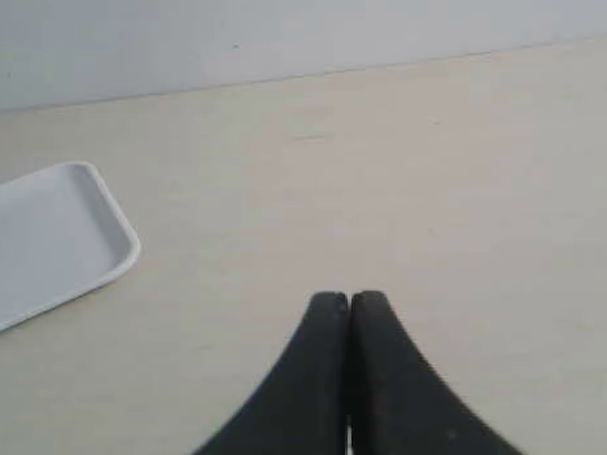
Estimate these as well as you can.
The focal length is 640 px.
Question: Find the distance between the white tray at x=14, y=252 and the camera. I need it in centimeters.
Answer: 47.6 centimeters

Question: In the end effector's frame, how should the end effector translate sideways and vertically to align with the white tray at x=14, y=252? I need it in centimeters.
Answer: Left: 24.0 centimeters; down: 15.6 centimeters

